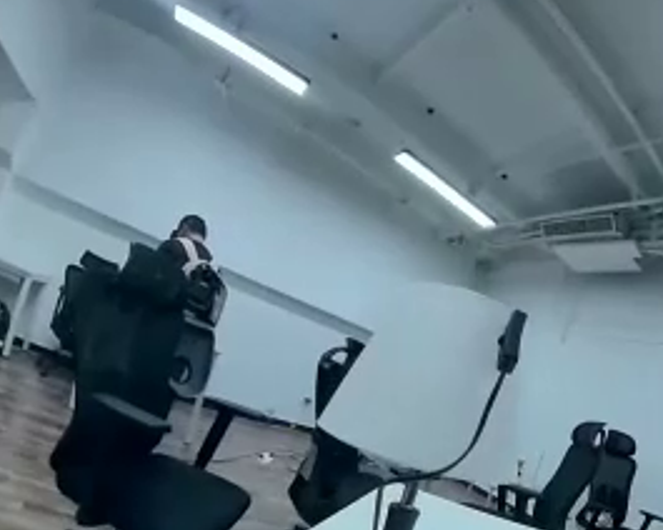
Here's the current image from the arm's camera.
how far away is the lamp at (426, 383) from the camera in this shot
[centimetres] About 30.8 centimetres from the camera.
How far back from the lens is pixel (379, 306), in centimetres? That's 472.4 centimetres.
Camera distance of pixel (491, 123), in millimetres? The camera is 3357 millimetres from pixel (491, 123).
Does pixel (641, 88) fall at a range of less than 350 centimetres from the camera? Yep.
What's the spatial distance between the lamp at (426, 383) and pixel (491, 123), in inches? Roughly 143.0 inches.
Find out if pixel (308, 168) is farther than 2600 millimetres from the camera Yep.
